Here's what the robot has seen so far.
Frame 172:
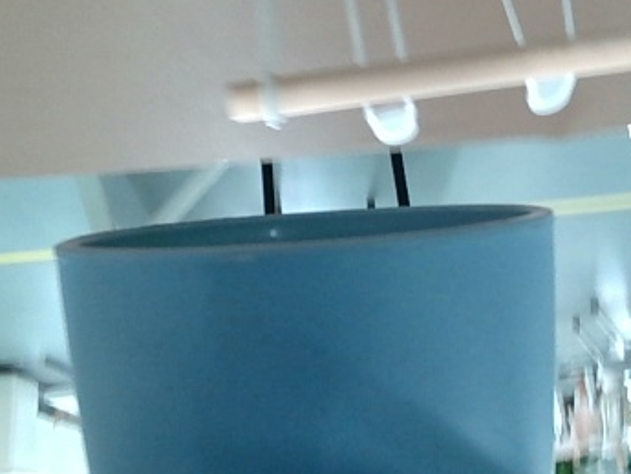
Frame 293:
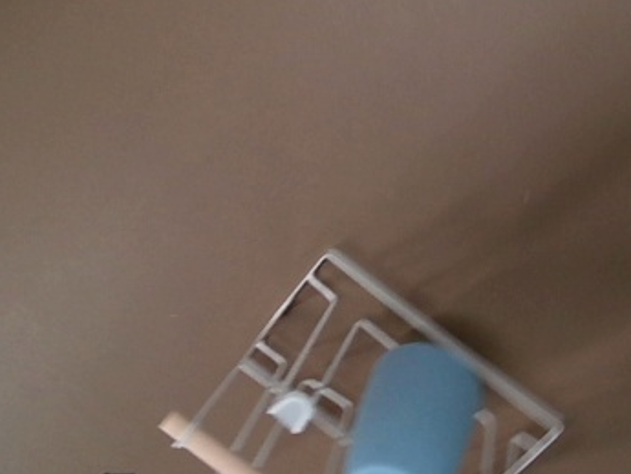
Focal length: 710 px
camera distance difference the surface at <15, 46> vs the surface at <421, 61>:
8.2 centimetres
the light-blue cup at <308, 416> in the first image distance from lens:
8.3 centimetres
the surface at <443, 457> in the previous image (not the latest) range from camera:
8.7 centimetres
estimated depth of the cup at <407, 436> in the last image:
42.7 centimetres
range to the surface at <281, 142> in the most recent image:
51.3 centimetres
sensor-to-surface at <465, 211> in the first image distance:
13.3 centimetres
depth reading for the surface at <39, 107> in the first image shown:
54.3 centimetres
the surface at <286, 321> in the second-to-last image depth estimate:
8.1 centimetres
